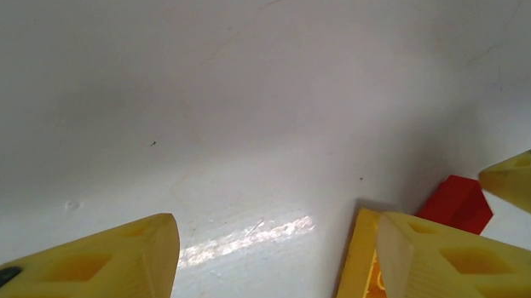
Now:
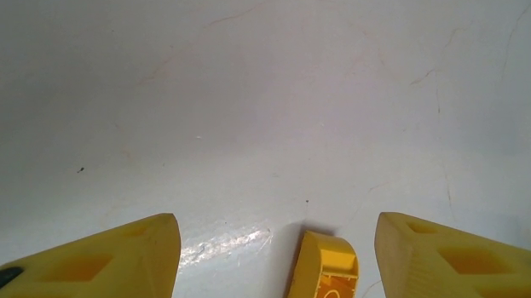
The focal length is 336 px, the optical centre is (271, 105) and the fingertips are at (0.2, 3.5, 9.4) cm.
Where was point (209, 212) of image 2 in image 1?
[267, 186]
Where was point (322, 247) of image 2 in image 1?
[377, 223]
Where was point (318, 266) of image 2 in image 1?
[373, 242]
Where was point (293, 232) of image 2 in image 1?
[348, 207]
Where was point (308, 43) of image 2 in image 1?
[360, 23]
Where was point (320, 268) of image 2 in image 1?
[375, 243]
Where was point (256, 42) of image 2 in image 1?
[308, 23]
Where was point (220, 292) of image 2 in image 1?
[278, 261]
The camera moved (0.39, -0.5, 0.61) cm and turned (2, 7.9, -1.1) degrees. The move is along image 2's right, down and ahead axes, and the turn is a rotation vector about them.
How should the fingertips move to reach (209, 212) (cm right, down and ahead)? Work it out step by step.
Same point in image 1: (267, 186)
Lens distortion: small
Corrected for the turn = (267, 186) rotated by (-2, -7.9, 1.1) degrees = (218, 199)
Parallax in y = 199 - 212 = -13 px
Pixels from centre = 199 - 105 = 94 px
Depth = (focal length · move down - pixels from centre · move ahead) / parallax = (336 · (-0.5) - 94 · 0.61) / (-13) = (-168 - 57.34) / (-13) = -225.34 / (-13) = 17.3 cm
Right of the camera = (x - centre x) · depth / focal length = (209 - 271) · 17.3 / 336 = -3.2 cm
Down from the camera = (y - centre y) · depth / focal length = (212 - 105) · 17.3 / 336 = 5.5 cm
From the fingertips = (right, down, depth) - fingertips = (-3.2, 5.5, 17.3) - (0.2, 3.5, 9.4) = (-3.4, 2.0, 7.9) cm
Would closing now pinch that exact spot? no
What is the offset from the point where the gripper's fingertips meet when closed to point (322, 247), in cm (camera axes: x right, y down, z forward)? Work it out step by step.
Same point in image 1: (377, 223)
Lens distortion: small
Corrected for the turn = (377, 223) rotated by (-2, -7.9, 1.1) degrees = (327, 234)
Parallax in y = 234 - 247 = -13 px
Pixels from centre = 234 - 105 = 129 px
Depth = (focal length · move down - pixels from centre · move ahead) / parallax = (336 · (-0.5) - 129 · 0.61) / (-13) = (-168 - 78.69) / (-13) = -246.69 / (-13) = 19.0 cm
Right of the camera = (x - centre x) · depth / focal length = (322 - 271) · 19.0 / 336 = 2.9 cm
Down from the camera = (y - centre y) · depth / focal length = (247 - 105) · 19.0 / 336 = 8.0 cm
From the fingertips = (right, down, depth) - fingertips = (2.9, 8.0, 19.0) - (0.2, 3.5, 9.4) = (2.7, 4.5, 9.6) cm
Would closing now pinch that exact spot? no
